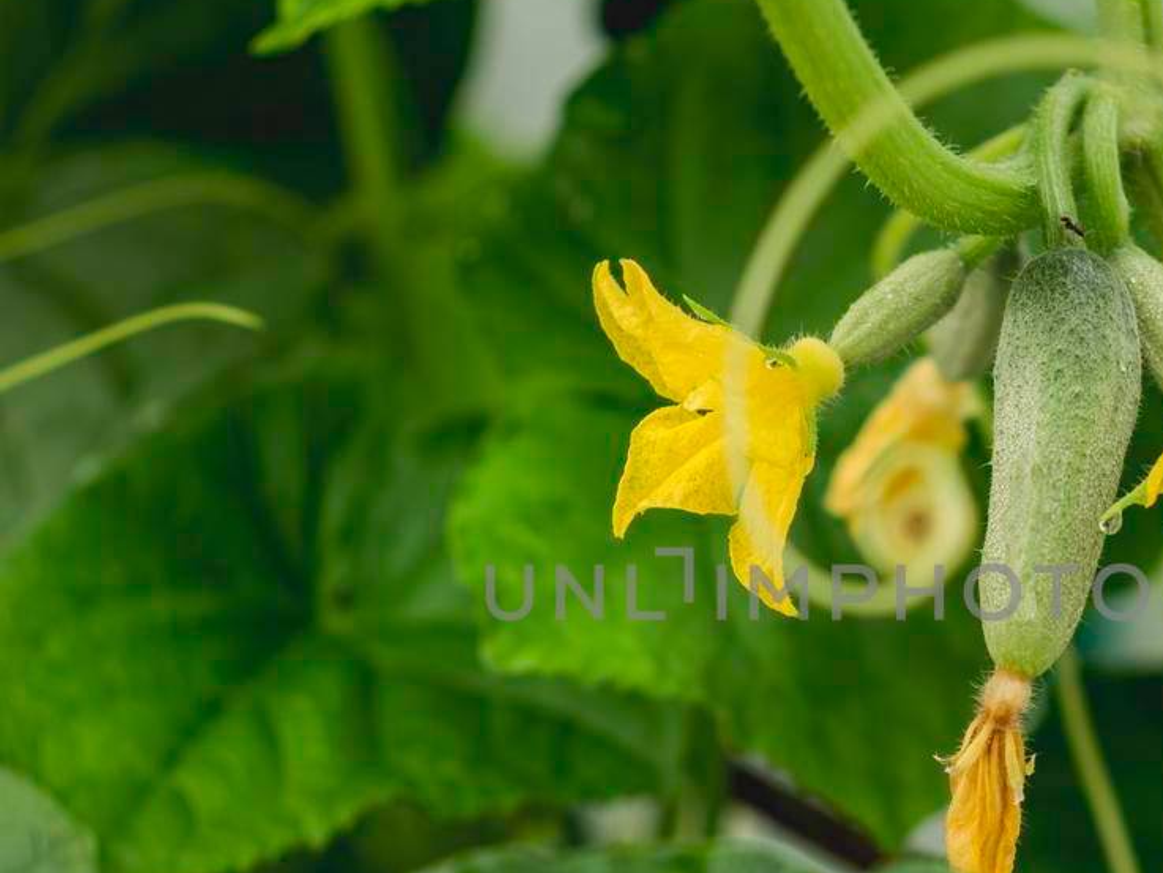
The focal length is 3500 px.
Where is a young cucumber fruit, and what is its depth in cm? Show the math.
Location: (1053, 449)
Edge pixels: (1028, 676), (1084, 251)
Size in pixels = sqrt((1084 - 1028)^2 + (676 - 251)^2) = 429 px
Actual size ≈ 4.7 cm
Distance from the camera = focal length * actual size / size in pixels = 3500 * 4.7 / 429 = 38.3 cm
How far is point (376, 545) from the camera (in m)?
0.569
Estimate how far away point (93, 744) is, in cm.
52.3
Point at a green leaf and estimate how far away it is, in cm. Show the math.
Location: (703, 618)
Edge pixels: (466, 482), (946, 785)
Size in pixels = sqrt((946 - 466)^2 + (785 - 482)^2) = 568 px
Actual size ≈ 8.3 cm
Distance from the camera = focal length * actual size / size in pixels = 3500 * 8.3 / 568 = 51.1 cm
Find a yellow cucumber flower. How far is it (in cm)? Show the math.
Location: (718, 423)
Edge pixels: (635, 262), (794, 608)
Size in pixels = sqrt((794 - 635)^2 + (608 - 262)^2) = 381 px
Actual size ≈ 4.4 cm
Distance from the camera = focal length * actual size / size in pixels = 3500 * 4.4 / 381 = 40.4 cm
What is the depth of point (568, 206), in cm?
55.4
